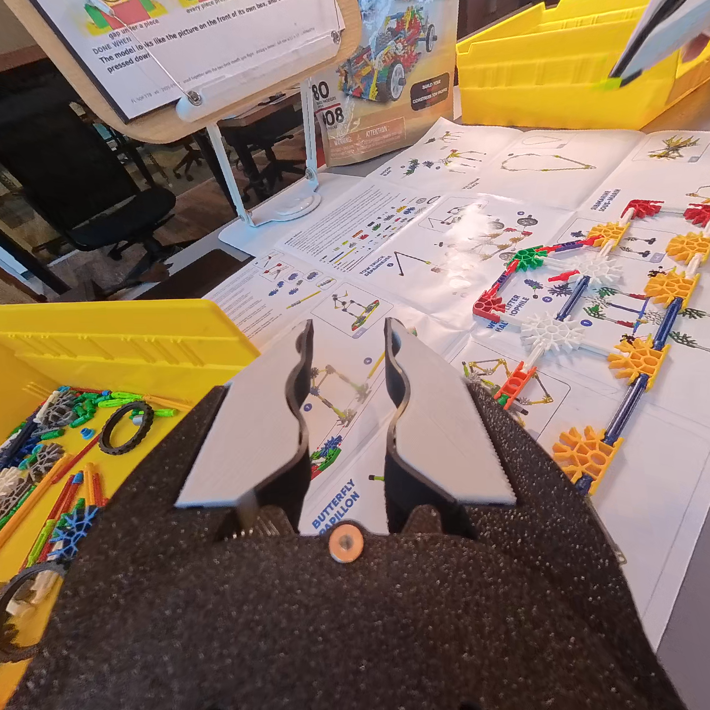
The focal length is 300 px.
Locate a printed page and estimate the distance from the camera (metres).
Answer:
(215, 50), 0.292 metres

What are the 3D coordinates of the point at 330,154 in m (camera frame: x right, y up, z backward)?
(-0.044, 0.358, -0.530)

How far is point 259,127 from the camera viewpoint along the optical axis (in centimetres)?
162.1

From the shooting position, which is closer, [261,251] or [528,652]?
[528,652]

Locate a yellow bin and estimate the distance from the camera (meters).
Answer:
(127, 338), 0.203 meters

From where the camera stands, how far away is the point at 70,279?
2.379 metres

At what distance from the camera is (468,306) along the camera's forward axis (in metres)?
0.250

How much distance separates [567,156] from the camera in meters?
0.358

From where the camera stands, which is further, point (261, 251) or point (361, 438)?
point (261, 251)

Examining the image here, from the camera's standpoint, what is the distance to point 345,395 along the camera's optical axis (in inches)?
8.78

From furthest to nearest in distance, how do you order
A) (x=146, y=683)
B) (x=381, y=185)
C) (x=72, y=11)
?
(x=381, y=185)
(x=72, y=11)
(x=146, y=683)

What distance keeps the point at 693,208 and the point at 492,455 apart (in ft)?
1.123

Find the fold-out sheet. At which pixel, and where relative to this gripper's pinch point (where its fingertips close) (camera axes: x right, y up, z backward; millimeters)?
[442, 238], offset (94, 111, -169)

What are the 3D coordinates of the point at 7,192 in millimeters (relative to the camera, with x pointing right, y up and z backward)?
(-3618, 1687, -3099)

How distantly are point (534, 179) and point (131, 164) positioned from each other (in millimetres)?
3761

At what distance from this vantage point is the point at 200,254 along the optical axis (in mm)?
449

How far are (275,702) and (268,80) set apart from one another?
1.446ft

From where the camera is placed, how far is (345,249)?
1.160ft

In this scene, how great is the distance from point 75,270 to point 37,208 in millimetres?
1297

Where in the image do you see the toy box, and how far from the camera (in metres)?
[388, 88], 0.458 metres

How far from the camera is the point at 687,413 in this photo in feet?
0.531
